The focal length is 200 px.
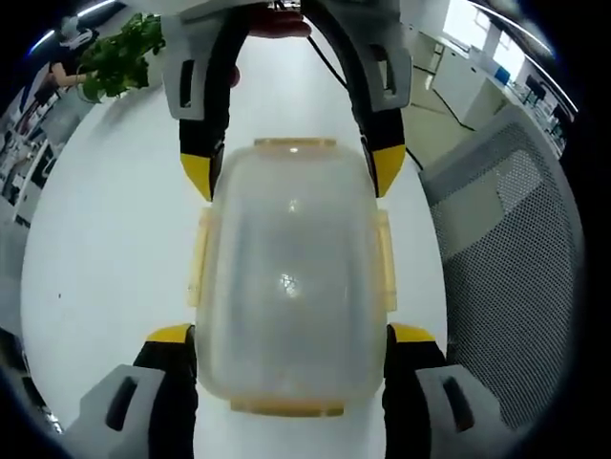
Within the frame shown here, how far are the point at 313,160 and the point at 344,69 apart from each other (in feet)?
0.354

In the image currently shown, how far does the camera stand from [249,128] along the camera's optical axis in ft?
0.806

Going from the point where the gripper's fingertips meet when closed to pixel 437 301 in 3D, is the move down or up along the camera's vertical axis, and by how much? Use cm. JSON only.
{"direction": "down", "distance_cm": 2.0}

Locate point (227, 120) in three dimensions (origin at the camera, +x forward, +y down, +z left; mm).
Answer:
(100, -65, 42)

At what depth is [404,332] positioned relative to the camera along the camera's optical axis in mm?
88

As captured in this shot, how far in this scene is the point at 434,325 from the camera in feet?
0.501

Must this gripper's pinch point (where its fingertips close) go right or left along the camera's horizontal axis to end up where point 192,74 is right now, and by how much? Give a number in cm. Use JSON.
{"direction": "left", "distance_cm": 5.0}

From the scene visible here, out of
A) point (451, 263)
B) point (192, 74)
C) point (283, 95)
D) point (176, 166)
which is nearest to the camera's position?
point (192, 74)

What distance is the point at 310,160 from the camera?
0.590 ft

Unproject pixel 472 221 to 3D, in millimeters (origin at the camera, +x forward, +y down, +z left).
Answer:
(173, -13, -204)

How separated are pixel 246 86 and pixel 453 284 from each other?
45.2cm

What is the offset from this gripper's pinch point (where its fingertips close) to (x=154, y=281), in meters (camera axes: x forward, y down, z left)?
(0.046, 0.002, 0.152)

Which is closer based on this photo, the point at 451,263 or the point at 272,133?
the point at 451,263

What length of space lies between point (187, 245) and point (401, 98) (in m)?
0.214

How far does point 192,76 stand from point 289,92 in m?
0.268

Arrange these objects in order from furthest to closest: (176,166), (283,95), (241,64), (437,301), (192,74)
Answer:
(241,64), (283,95), (176,166), (437,301), (192,74)

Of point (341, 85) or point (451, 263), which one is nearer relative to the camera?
point (451, 263)

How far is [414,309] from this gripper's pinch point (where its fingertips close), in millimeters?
121

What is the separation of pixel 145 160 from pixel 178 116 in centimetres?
24.1

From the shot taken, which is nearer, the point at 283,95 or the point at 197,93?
the point at 197,93

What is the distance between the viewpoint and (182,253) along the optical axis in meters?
0.182

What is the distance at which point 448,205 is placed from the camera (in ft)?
0.671

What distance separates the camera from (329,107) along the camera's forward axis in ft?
0.866

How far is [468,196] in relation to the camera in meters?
0.177

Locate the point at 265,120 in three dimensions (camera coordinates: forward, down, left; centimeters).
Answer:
(25.2, -15.8, 4.7)

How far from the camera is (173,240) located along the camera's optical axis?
0.614 feet
